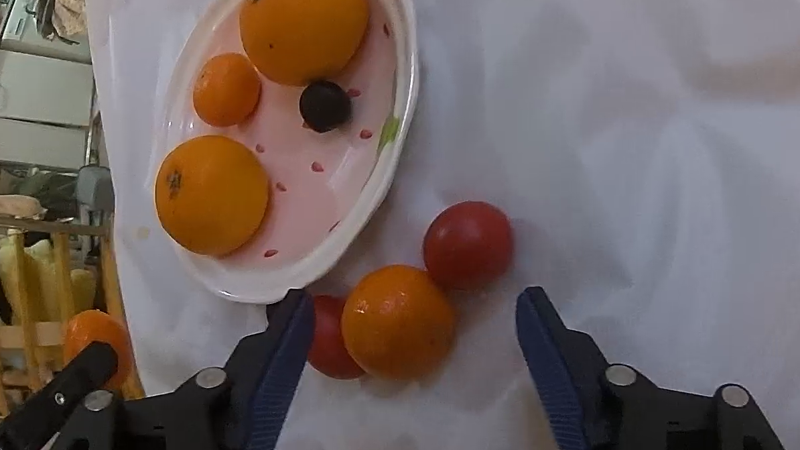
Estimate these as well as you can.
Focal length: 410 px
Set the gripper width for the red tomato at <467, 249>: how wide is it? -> roughly 3.1 cm
